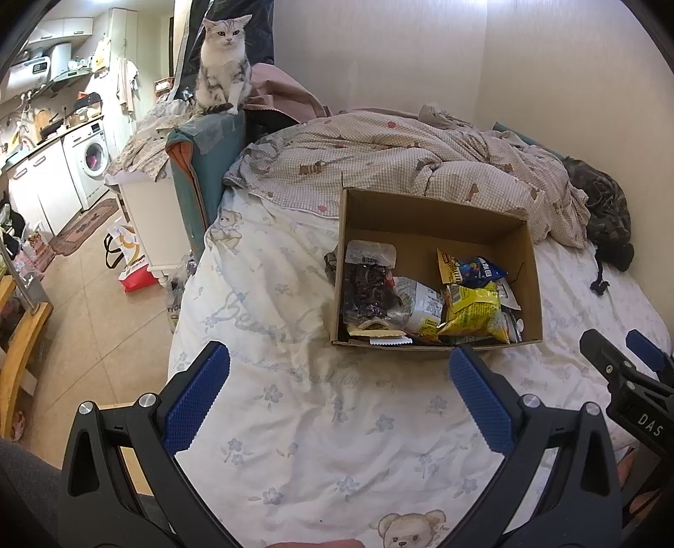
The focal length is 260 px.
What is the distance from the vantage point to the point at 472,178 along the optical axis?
1.690 ft

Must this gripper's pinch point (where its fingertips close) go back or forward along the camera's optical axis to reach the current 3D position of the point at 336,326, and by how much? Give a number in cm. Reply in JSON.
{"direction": "forward", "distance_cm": 12.1}

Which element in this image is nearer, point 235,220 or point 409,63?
point 235,220

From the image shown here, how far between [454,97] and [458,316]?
1.802 m

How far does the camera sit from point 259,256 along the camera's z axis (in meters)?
0.445

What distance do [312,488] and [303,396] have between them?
109 millimetres

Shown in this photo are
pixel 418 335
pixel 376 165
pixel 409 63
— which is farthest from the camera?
pixel 409 63

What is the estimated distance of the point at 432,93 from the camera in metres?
1.370

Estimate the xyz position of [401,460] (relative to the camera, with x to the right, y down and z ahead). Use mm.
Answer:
(67, 204, 218)

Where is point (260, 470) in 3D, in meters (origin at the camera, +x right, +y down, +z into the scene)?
(-0.080, 0.205, 0.198)

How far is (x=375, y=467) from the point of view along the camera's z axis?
21.1 cm

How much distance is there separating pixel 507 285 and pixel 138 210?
1.022 m

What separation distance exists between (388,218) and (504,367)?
28.1cm

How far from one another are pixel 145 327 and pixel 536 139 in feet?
6.955

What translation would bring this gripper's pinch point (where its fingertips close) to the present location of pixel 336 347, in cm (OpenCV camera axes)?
(-0.2, 6.5, 19.5)

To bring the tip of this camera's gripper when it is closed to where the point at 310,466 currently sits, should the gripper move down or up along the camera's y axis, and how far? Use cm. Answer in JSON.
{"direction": "down", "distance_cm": 16.5}

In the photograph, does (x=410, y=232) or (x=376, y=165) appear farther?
(x=376, y=165)

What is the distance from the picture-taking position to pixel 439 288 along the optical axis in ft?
1.213

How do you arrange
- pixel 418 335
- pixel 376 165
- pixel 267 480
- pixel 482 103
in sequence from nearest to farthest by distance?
pixel 267 480
pixel 418 335
pixel 376 165
pixel 482 103

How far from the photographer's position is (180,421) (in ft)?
0.200

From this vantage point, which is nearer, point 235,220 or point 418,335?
point 418,335

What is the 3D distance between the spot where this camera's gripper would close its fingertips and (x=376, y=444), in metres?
0.188

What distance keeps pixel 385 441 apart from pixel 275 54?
5.817 feet

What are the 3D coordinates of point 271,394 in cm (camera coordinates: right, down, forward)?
(-7.7, 14.2, 26.6)

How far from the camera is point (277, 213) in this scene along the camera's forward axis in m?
0.553

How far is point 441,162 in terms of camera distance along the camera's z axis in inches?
23.94

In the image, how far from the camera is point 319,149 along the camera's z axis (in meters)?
0.667
